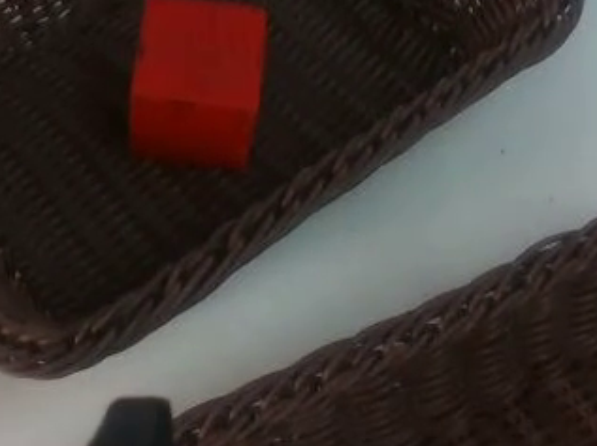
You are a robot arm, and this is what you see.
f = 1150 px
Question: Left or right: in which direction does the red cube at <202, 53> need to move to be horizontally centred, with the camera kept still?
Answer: right

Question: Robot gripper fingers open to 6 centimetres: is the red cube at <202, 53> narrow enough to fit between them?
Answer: yes

